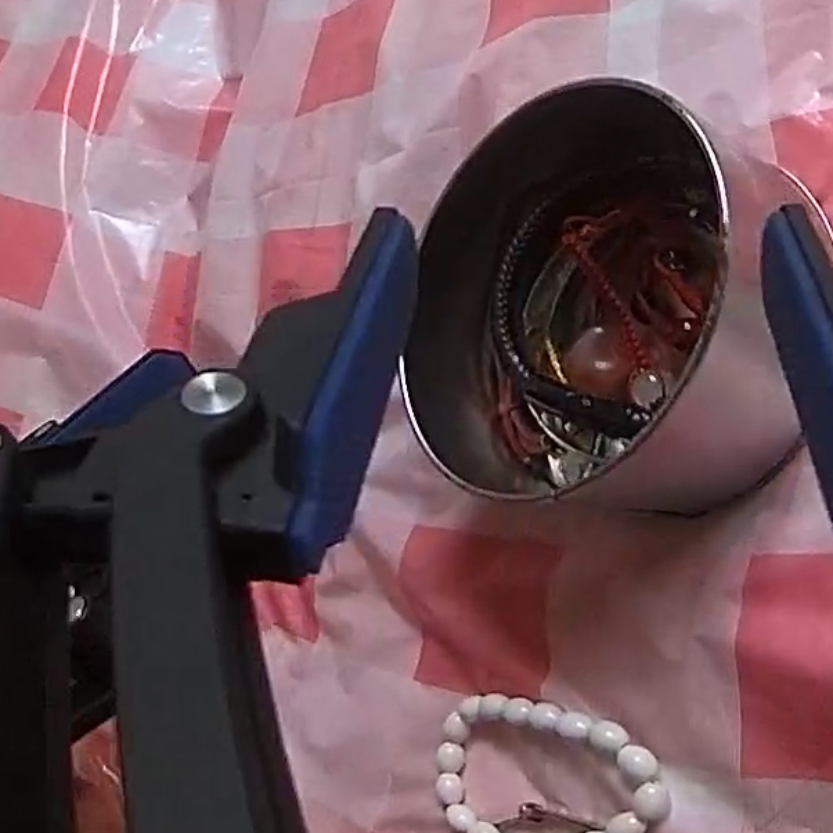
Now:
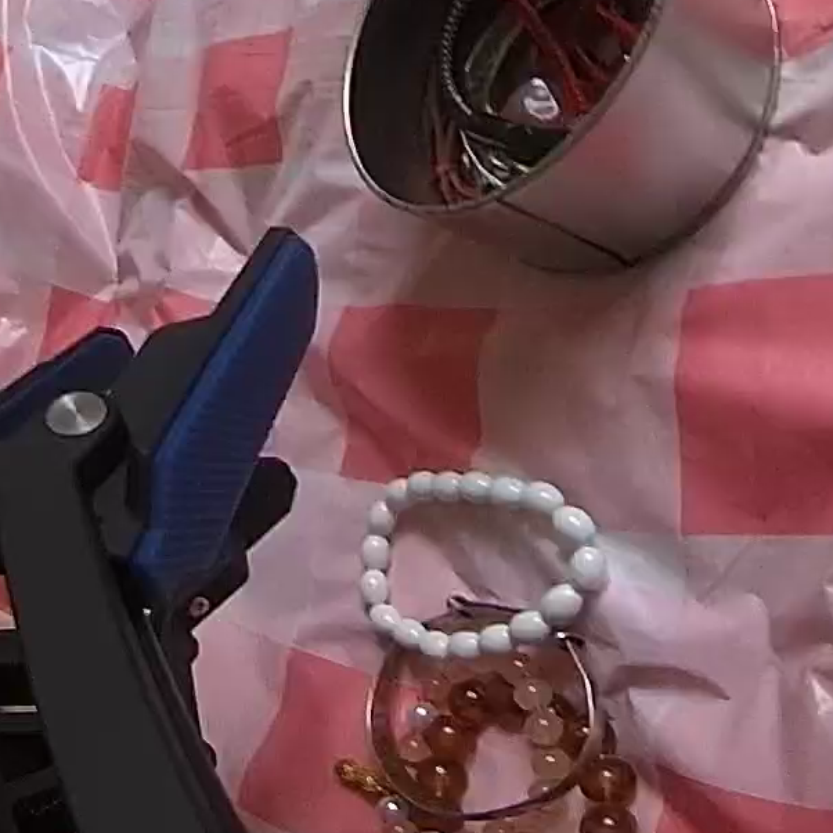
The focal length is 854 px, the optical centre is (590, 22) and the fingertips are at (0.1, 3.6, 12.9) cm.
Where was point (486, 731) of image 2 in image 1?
out of view
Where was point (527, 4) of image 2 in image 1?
[584, 252]
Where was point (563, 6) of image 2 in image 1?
[620, 241]
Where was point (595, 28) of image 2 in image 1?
[654, 275]
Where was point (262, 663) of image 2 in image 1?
out of view
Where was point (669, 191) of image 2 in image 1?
[730, 457]
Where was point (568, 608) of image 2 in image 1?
out of view
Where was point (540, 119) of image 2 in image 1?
[599, 383]
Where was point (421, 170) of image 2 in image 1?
[481, 411]
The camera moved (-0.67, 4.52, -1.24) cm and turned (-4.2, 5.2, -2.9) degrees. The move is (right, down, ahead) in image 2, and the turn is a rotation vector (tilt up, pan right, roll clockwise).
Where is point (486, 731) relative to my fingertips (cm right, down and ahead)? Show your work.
In image 1: out of view, so can't triangulate
Depth by eye ~ 14.3 cm
Right of the camera ~ -2.4 cm
Down from the camera ~ 16.1 cm
From the fingertips = (right, down, depth) - fingertips = (-2.4, 16.1, 14.3) - (0.1, 3.6, 12.9) = (-2.5, 12.5, 1.4) cm
Would the fingertips close on that exact spot? no
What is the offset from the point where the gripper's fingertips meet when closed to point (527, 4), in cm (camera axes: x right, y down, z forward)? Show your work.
In image 1: (584, 252)
Lens distortion: small
Corrected for the turn = (584, 252) rotated by (4.2, -5.2, 2.9) degrees = (497, 185)
Parallax in y = 185 - 4 = 181 px
Pixels from centre = 185 - 22 = 163 px
Depth = (focal length * move down - pixels from centre * move ahead) / parallax = (854 * 4.52 - 163 * (-1.24)) / 181 = (3860.08 - (-202.12)) / 181 = 4062.2 / 181 = 22.4 cm
Right of the camera = (x - centre x) * depth / focal length = (527 - 590) * 22.4 / 854 = -1.7 cm
Down from the camera = (y - centre y) * depth / focal length = (4 - 22) * 22.4 / 854 = -0.5 cm
From the fingertips = (right, down, depth) - fingertips = (-1.7, -0.5, 22.4) - (0.1, 3.6, 12.9) = (-1.8, -4.1, 9.5) cm
Would the fingertips close on that exact spot? no
